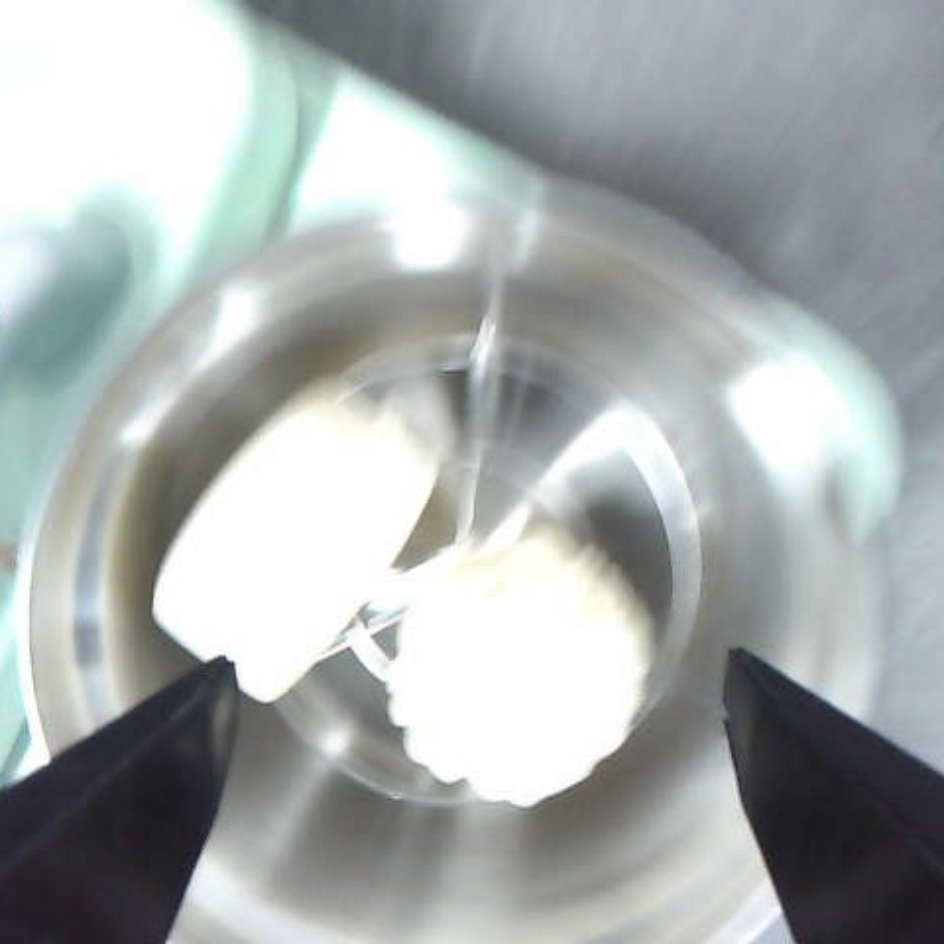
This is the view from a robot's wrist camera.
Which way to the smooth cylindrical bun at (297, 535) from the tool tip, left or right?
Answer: Left.
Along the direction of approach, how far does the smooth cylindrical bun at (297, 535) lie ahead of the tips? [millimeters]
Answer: ~50 mm.
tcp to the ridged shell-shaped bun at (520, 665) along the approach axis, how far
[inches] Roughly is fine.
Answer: ~2 in.
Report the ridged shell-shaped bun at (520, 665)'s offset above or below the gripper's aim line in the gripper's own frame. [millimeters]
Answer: 29 mm down.
